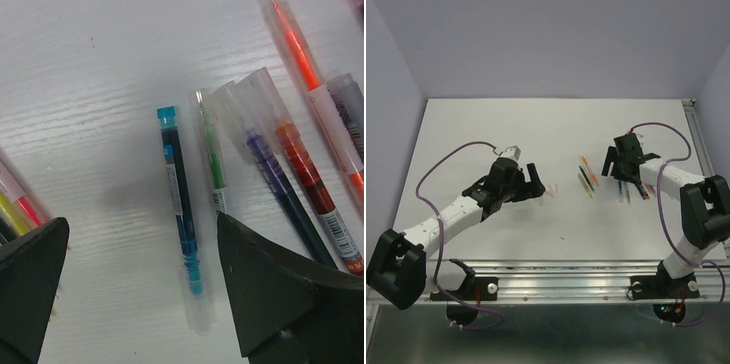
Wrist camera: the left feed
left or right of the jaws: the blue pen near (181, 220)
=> It's right for the blue pen near (181, 220).
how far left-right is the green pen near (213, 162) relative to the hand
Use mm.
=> From here, 38 mm to the right.
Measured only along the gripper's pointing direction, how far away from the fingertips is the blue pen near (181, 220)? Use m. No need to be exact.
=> About 0.01 m along the axis.
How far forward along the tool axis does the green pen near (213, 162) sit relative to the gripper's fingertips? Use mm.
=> About 31 mm, forward only.
